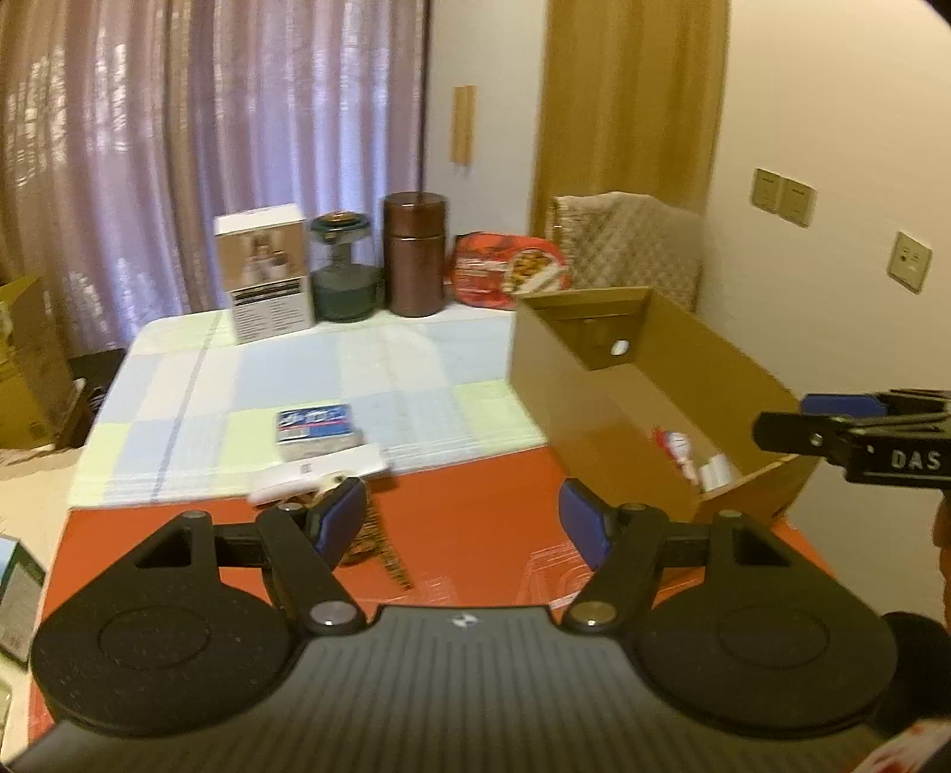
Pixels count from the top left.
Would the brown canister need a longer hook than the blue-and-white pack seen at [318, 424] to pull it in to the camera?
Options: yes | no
yes
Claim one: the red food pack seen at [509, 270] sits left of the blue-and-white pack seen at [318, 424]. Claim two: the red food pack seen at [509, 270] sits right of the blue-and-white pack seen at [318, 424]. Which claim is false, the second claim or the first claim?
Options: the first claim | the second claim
the first claim
